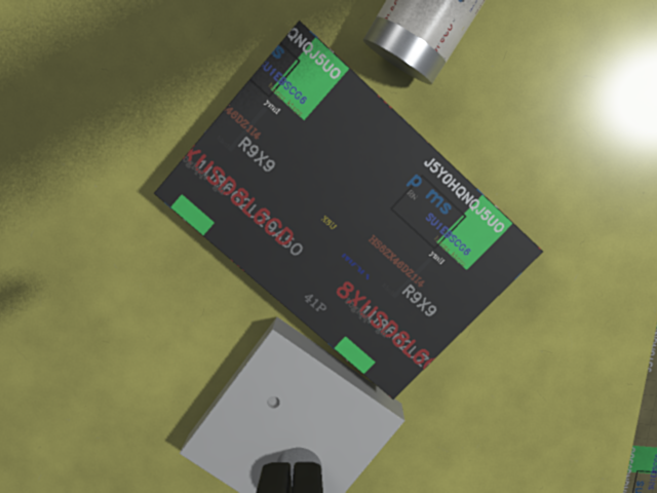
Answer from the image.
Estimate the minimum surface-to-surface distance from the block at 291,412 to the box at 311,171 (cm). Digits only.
0.9
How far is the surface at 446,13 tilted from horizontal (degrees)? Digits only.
20
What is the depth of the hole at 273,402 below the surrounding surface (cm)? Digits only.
0.4
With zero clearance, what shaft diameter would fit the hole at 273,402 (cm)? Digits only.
0.9
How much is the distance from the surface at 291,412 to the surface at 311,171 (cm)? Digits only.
16.9
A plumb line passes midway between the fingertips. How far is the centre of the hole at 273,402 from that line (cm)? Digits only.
11.6
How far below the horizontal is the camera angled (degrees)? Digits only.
78
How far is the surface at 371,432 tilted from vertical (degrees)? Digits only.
90
